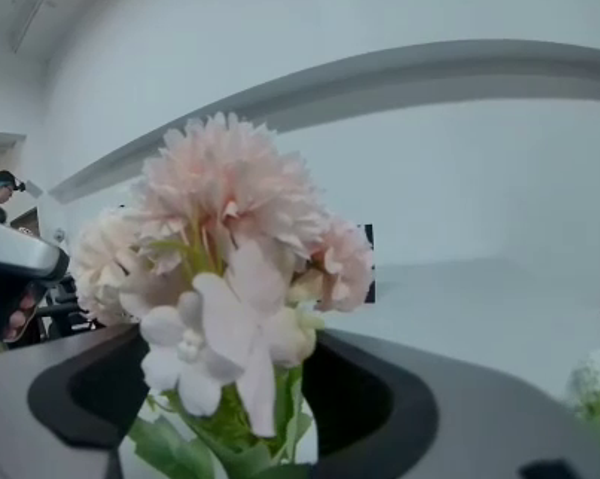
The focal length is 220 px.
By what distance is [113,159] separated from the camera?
1.05 meters

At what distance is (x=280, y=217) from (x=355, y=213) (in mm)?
834

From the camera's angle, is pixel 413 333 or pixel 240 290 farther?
pixel 413 333

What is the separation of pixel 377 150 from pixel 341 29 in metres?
0.45

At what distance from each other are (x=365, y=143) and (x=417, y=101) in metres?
0.26

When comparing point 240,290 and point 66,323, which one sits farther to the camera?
point 66,323

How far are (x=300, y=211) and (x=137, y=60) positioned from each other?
1.48 metres

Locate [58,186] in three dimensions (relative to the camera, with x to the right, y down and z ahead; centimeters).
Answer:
(-206.7, -44.6, 120.4)

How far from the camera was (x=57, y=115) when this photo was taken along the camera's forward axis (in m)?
1.05

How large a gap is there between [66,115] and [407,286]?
246.5 cm

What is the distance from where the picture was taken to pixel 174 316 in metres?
0.06

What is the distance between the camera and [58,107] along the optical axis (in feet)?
3.40

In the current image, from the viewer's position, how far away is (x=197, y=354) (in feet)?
0.20

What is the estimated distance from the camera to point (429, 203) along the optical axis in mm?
815

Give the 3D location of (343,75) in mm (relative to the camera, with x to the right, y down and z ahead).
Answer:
(196, -607, 750)

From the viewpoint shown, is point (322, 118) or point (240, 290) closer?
point (240, 290)

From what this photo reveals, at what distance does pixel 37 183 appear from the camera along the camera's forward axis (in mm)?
1215

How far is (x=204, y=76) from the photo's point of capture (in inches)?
29.53

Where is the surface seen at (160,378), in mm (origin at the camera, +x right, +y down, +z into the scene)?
(-43, 48, 59)

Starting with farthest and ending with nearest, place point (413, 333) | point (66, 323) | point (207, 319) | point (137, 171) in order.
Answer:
point (137, 171)
point (66, 323)
point (413, 333)
point (207, 319)

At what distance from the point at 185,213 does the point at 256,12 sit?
1.08 metres

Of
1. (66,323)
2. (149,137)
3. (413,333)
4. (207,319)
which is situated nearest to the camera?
(207,319)

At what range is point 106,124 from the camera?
92.4 cm
